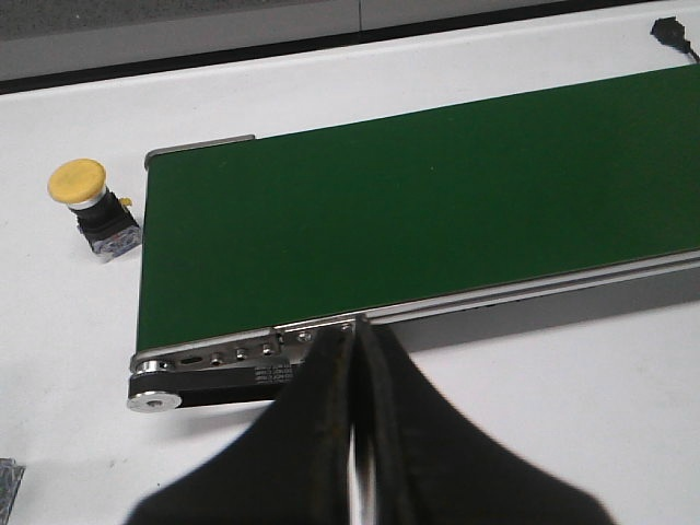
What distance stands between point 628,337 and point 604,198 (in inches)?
3.77

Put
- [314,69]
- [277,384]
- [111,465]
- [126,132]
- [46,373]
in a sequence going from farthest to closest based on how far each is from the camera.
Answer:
[314,69] → [126,132] → [46,373] → [111,465] → [277,384]

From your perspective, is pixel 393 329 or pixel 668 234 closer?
pixel 668 234

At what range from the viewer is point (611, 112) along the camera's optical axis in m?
0.382

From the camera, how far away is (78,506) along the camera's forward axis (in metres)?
0.320

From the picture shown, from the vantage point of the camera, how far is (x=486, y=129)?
0.380 m

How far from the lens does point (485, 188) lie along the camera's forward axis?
1.148ft

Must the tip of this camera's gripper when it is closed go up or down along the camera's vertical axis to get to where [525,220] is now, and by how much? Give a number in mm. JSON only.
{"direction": "up", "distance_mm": 45}

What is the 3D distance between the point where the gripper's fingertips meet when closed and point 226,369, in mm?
199

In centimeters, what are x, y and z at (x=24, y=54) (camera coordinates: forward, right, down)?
(51.7, -30.9, -17.7)

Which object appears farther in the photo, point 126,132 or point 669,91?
point 126,132

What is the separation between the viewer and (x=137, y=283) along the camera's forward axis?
0.406 m

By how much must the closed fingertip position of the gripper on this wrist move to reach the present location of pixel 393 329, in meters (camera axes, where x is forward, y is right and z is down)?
(0.255, 0.030, 0.029)

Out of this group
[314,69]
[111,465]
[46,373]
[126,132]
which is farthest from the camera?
[314,69]

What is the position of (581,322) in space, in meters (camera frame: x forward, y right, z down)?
(0.367, 0.156, 0.055)

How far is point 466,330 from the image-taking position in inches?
14.50

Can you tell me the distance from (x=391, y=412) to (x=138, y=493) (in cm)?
30.4

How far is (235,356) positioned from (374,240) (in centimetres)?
10.7

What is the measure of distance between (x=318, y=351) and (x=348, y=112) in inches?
16.62

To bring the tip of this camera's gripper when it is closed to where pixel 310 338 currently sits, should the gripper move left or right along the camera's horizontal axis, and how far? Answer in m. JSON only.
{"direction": "left", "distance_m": 0.023}

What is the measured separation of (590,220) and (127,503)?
32.3cm

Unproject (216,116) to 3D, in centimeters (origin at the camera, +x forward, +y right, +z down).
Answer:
(50.3, -12.5, -11.5)

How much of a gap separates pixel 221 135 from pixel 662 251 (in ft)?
1.176

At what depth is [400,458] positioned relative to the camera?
0.065 metres

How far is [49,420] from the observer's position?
0.350 meters

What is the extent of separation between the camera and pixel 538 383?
346mm

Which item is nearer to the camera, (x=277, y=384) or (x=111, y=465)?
(x=277, y=384)
